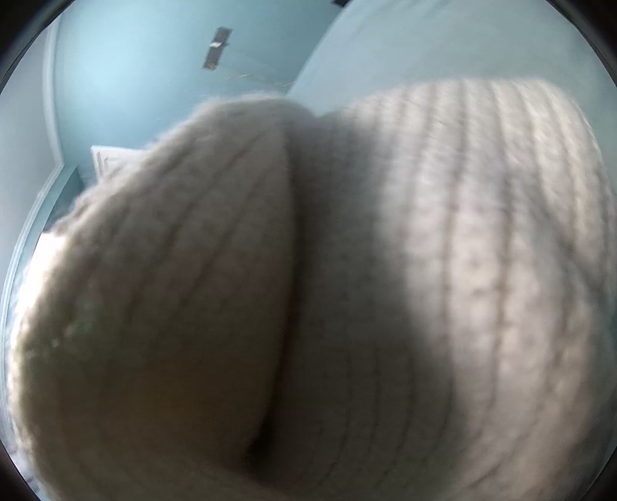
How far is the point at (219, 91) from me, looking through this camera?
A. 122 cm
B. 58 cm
A
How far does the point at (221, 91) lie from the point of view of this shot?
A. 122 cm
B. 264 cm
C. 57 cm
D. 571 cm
A
